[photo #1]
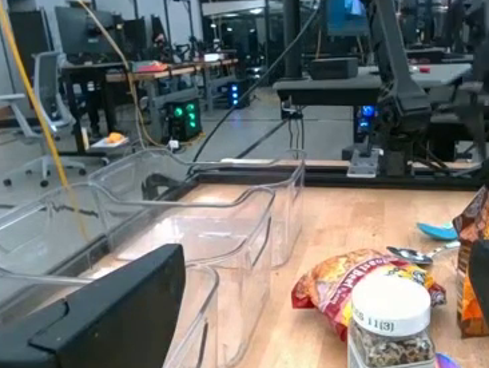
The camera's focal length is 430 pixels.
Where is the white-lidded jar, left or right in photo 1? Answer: right
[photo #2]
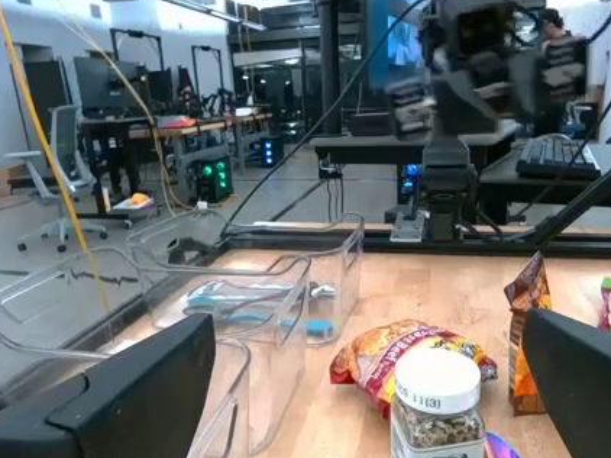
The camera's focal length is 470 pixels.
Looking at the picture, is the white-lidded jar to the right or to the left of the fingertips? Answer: right
